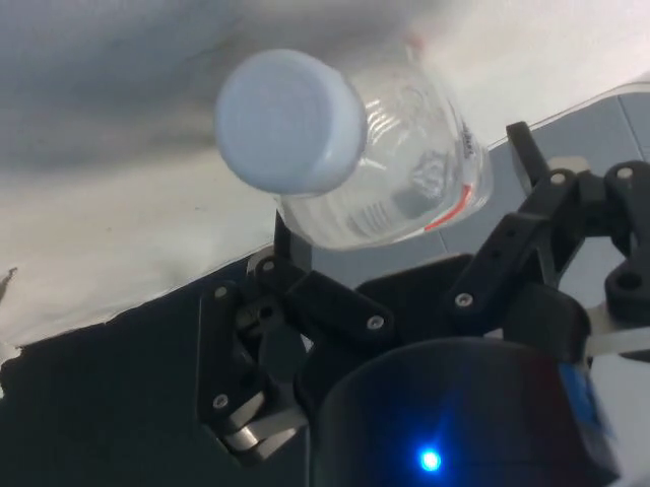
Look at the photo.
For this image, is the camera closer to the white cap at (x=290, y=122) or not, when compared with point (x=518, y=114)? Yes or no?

yes

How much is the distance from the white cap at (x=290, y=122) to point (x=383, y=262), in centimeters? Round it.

105 cm

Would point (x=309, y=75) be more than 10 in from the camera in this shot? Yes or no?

no

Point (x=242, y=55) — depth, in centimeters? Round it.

18 cm

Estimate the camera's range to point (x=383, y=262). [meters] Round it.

1.18 m

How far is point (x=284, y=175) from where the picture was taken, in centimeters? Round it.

14 cm

